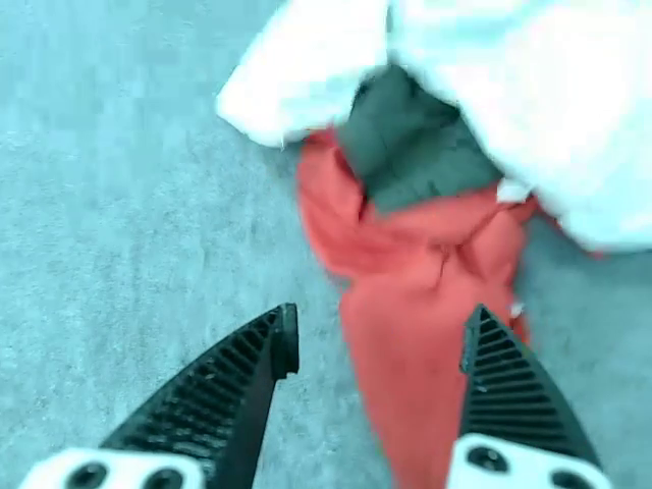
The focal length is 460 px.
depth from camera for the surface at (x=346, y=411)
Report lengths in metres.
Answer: 0.208 m.
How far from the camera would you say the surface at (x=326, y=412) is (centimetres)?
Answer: 20.9 cm.
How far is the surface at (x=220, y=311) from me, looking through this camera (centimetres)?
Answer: 23.4 cm.
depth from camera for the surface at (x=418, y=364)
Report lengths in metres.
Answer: 0.195 m.
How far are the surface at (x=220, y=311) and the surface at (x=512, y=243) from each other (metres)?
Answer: 0.142 m.
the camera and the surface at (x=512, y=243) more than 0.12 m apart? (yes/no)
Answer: Yes.
